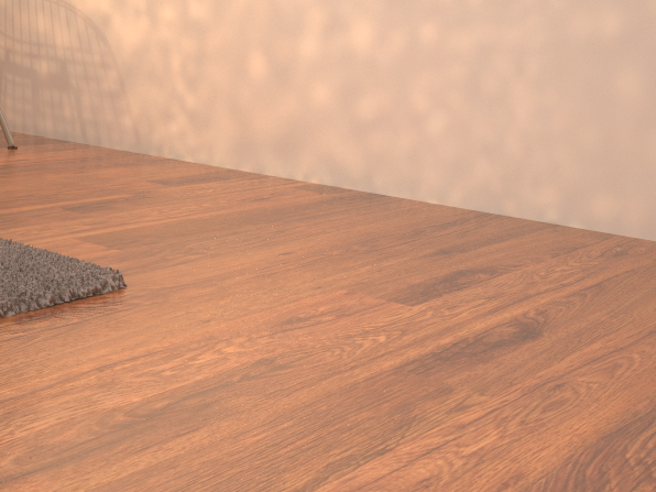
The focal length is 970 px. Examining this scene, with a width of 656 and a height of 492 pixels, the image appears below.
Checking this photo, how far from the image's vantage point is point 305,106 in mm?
2279

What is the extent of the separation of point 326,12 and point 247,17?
0.78ft

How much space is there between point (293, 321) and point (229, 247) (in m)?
0.42

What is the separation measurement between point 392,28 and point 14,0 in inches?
51.8

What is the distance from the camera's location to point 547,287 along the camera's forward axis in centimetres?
142

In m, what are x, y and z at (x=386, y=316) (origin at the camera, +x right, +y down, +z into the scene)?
(0.08, 0.09, 1.25)

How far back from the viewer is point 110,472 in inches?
30.8

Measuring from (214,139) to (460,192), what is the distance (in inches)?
28.5

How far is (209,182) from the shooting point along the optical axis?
2.24 meters

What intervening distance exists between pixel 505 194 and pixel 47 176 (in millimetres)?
1012

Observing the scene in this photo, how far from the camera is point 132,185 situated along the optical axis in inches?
84.8

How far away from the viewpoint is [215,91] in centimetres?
245

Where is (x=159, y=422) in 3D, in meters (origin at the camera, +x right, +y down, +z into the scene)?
(-0.16, 0.16, 0.89)

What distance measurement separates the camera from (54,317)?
1.19 m

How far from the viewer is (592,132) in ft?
6.05

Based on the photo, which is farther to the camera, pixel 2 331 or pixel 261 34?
pixel 261 34

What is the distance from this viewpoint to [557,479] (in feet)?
2.60

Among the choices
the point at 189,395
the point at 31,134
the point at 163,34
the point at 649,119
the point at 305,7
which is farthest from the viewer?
the point at 31,134

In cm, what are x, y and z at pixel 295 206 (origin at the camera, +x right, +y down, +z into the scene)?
(-6, -8, 199)

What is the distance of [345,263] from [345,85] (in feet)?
2.54

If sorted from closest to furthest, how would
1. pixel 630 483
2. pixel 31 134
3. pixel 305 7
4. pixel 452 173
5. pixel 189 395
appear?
pixel 630 483 < pixel 189 395 < pixel 452 173 < pixel 305 7 < pixel 31 134

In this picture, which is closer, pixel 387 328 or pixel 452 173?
pixel 387 328

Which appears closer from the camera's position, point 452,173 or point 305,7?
point 452,173
